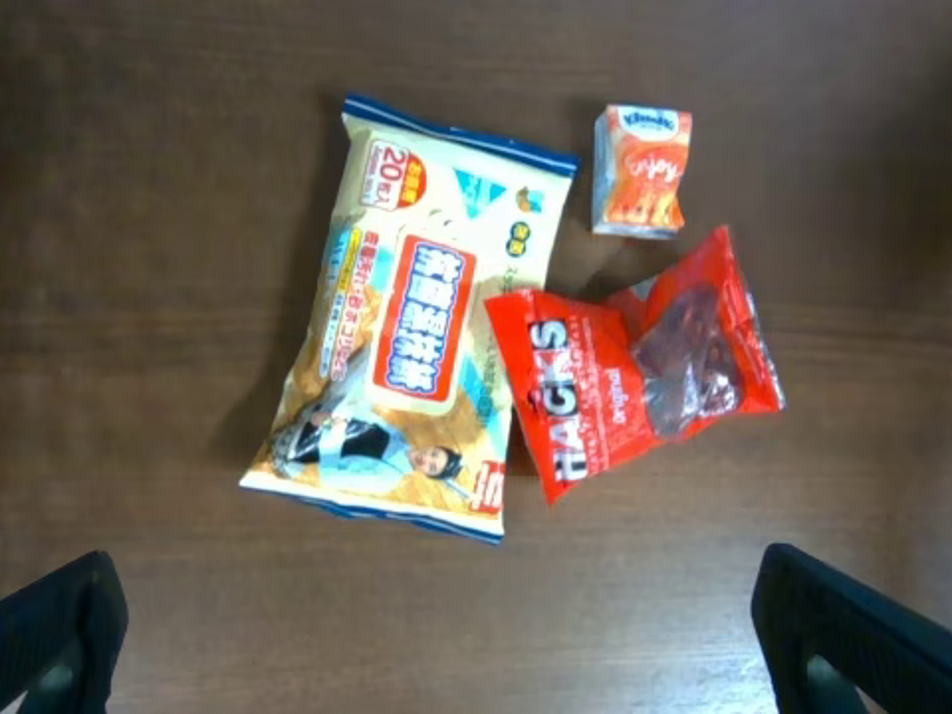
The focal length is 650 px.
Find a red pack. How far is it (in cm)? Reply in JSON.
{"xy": [633, 367], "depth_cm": 34.3}
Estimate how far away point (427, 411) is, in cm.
33.0
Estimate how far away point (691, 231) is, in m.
0.402
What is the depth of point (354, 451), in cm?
31.9
